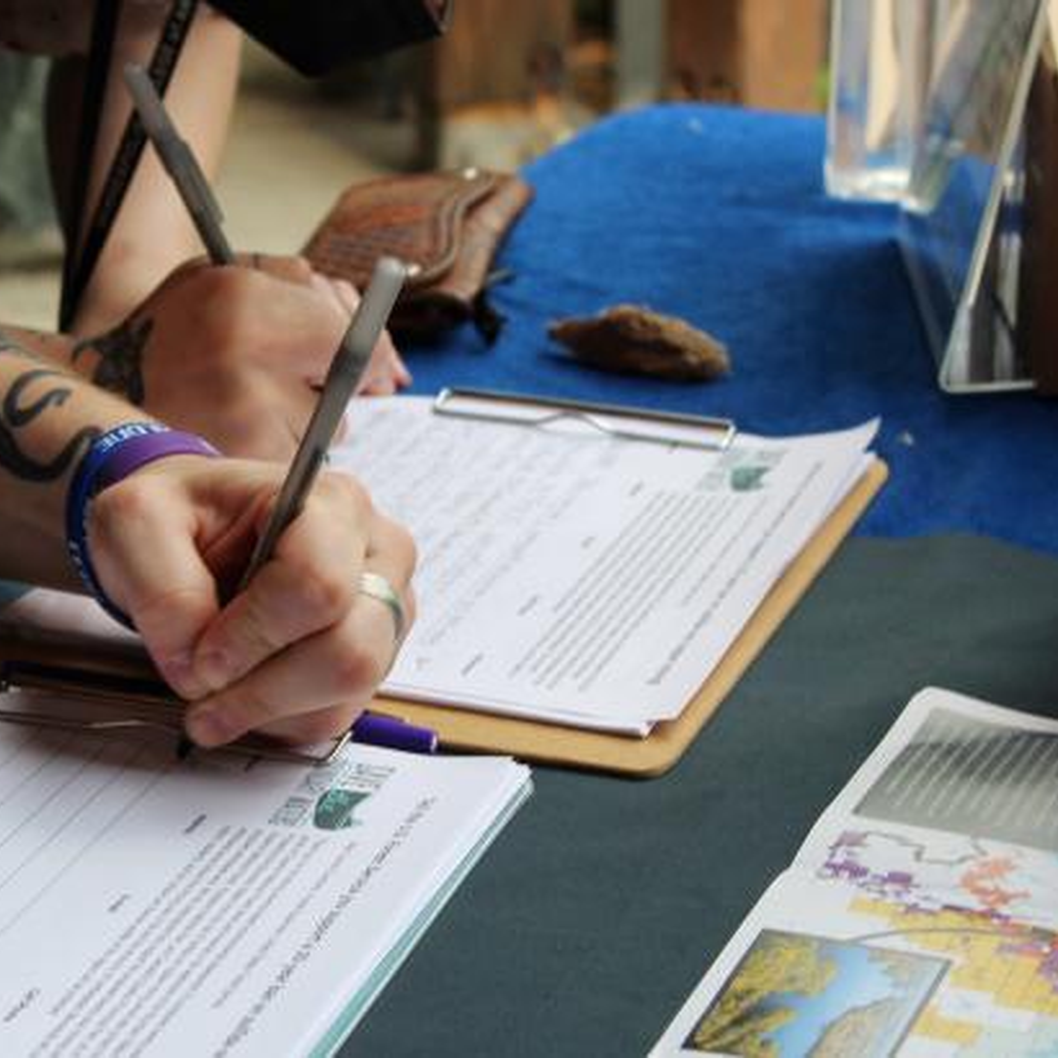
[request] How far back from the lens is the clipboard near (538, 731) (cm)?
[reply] around 106.8 cm
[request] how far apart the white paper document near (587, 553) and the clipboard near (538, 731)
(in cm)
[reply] around 12.2 cm
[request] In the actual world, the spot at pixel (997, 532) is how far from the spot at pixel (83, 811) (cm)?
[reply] around 35.9 cm
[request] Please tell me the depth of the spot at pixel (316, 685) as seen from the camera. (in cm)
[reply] around 103.2 cm
